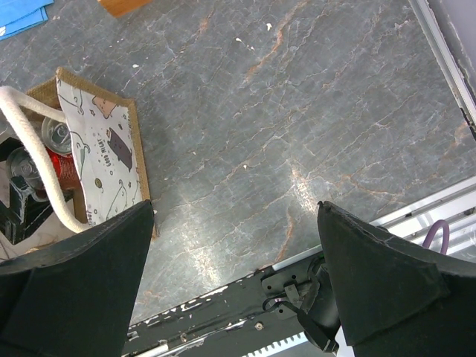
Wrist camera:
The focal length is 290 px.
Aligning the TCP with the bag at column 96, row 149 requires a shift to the left.
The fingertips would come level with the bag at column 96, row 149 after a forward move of 15.2 cm.
